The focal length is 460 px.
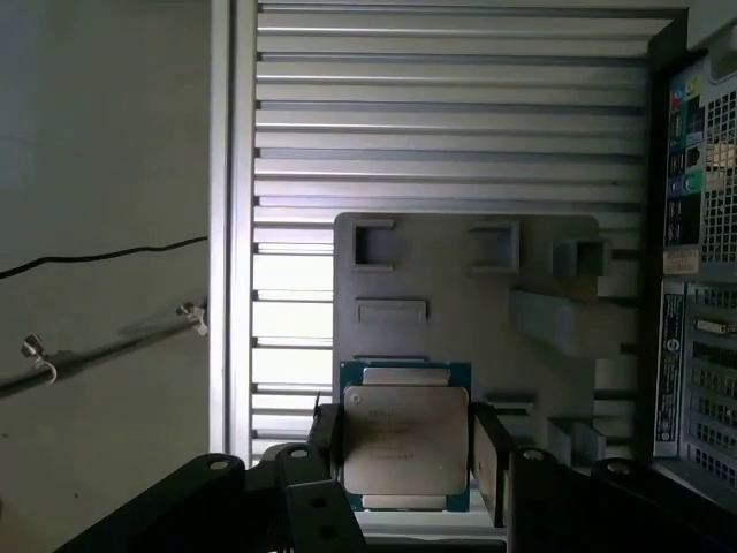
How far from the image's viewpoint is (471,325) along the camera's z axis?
1.230ft

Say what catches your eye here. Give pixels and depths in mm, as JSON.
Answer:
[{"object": "cpu", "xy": [405, 442], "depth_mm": 155}]

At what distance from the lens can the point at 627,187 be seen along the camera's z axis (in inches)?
14.75

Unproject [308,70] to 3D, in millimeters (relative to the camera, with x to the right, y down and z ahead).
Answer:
(-51, -175, 375)

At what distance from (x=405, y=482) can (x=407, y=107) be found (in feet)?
1.004

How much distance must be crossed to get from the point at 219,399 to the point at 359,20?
337mm

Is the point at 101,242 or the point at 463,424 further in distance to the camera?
the point at 101,242

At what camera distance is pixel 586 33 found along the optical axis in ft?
1.213

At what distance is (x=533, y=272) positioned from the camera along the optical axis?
37.2cm

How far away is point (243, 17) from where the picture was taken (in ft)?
1.233

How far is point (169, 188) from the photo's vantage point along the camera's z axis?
1.202 m

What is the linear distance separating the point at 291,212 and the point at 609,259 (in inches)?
9.84

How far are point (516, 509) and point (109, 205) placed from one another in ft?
4.427

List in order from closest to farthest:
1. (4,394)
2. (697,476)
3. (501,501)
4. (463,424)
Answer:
(501,501) → (463,424) → (697,476) → (4,394)

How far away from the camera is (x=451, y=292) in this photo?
374mm

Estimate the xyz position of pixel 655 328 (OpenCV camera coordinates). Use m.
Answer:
(0.230, 0.038, 0.362)

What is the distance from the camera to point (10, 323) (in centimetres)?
122.4
